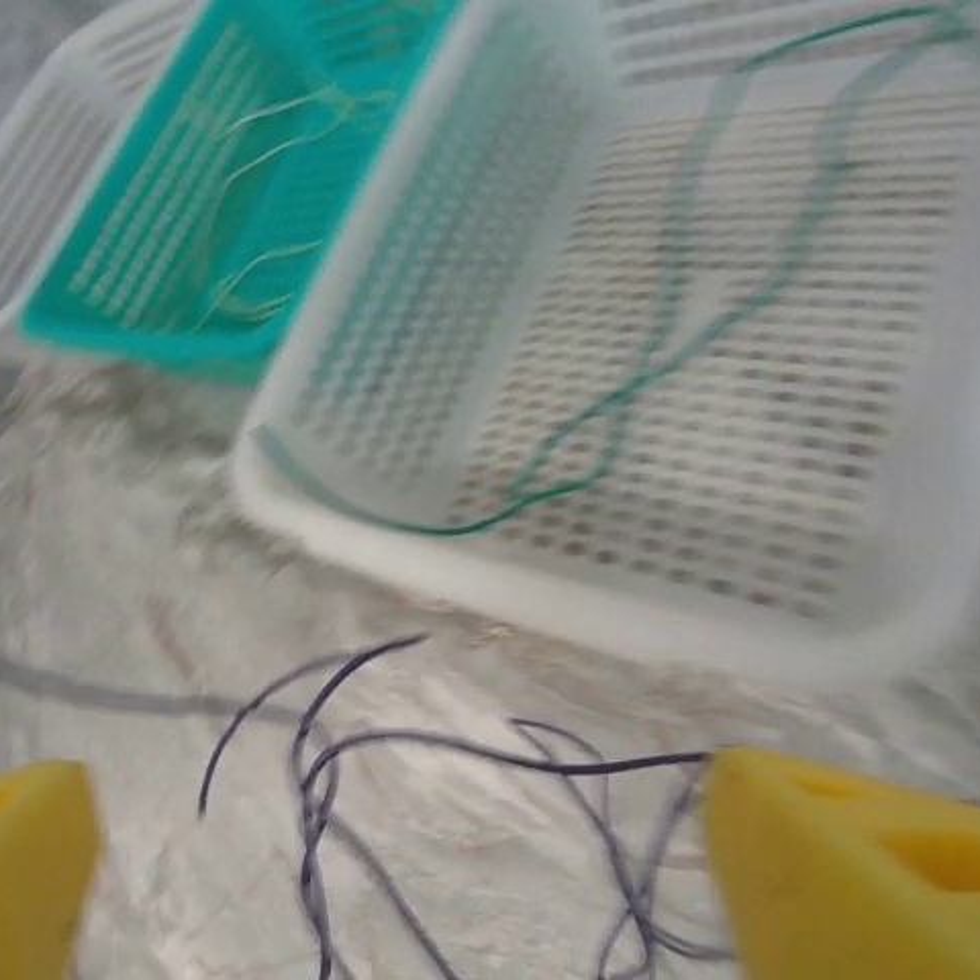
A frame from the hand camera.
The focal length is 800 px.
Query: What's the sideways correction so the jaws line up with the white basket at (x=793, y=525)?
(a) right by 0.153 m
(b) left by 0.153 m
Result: (a) right by 0.153 m
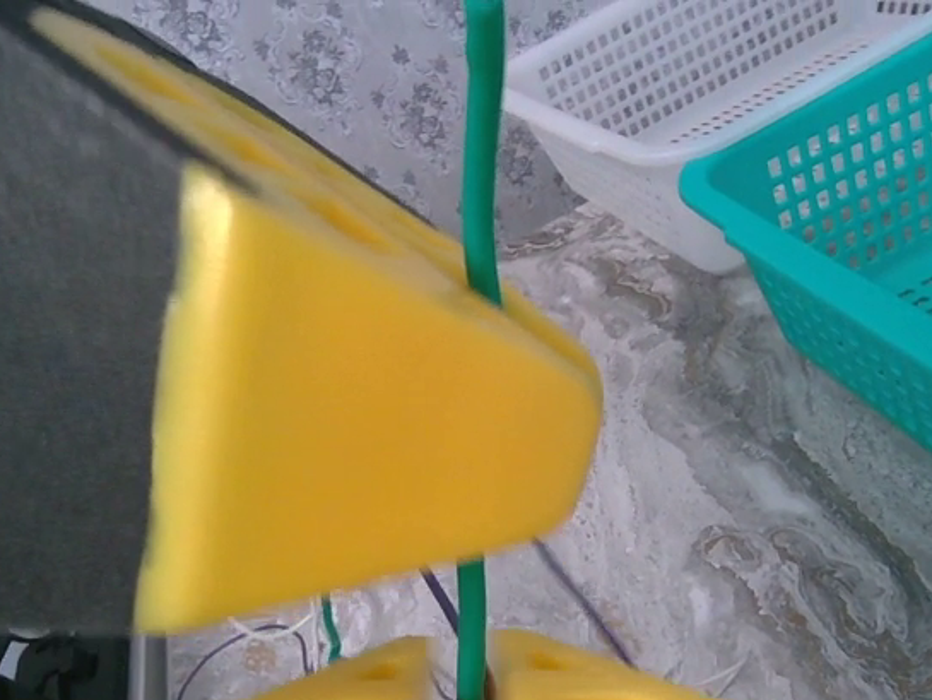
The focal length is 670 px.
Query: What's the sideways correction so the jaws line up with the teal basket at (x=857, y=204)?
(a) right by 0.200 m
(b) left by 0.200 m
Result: (a) right by 0.200 m
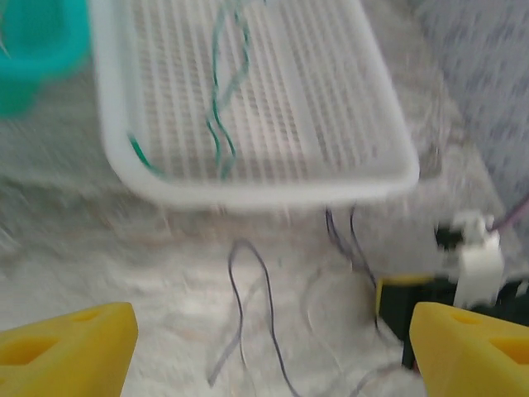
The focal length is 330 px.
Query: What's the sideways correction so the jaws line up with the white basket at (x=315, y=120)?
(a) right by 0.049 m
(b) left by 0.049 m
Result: (a) right by 0.049 m
